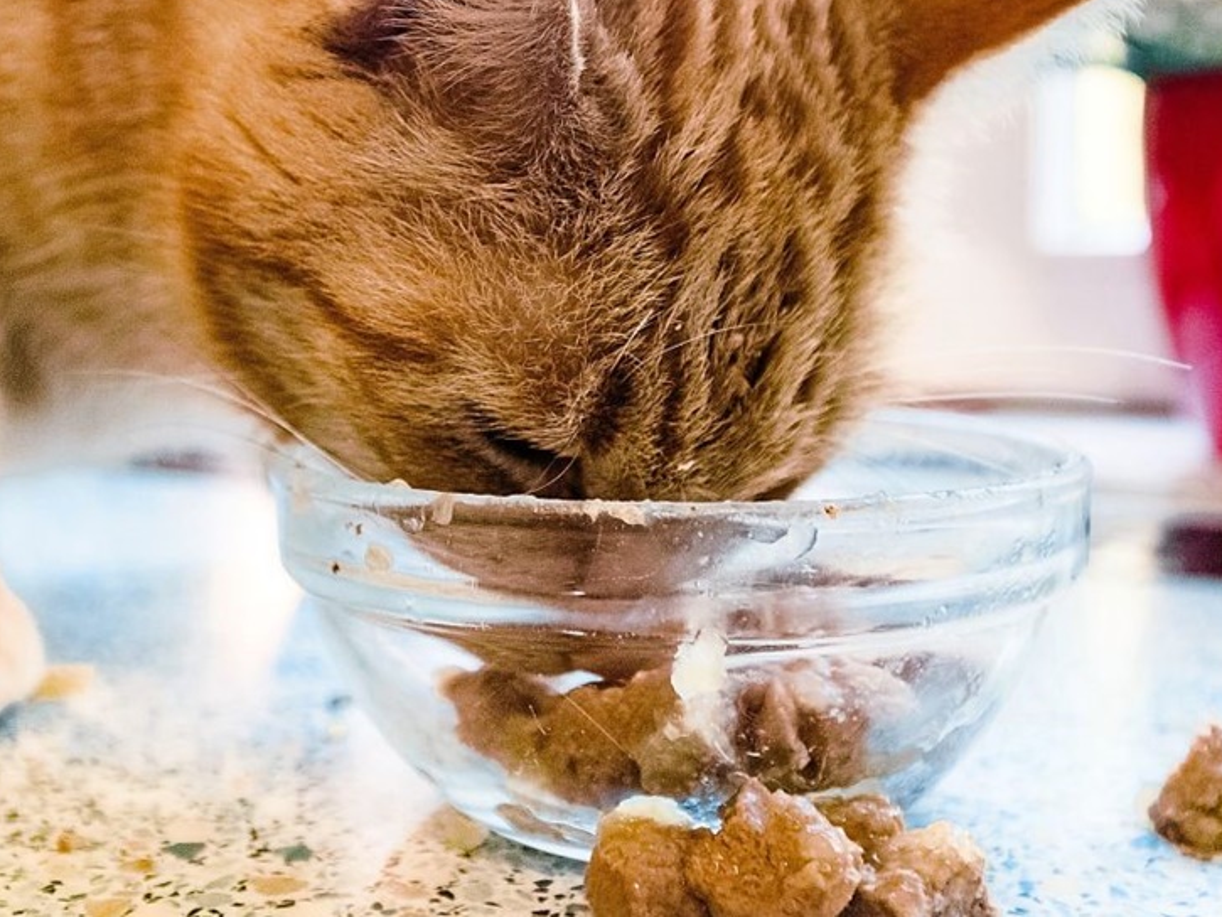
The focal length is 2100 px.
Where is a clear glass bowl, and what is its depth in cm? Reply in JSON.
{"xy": [693, 624], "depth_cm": 31.1}
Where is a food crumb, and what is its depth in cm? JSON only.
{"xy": [1211, 804], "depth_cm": 32.9}
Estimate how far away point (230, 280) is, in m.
0.401
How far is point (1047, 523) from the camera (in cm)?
32.7
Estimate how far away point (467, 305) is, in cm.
36.7
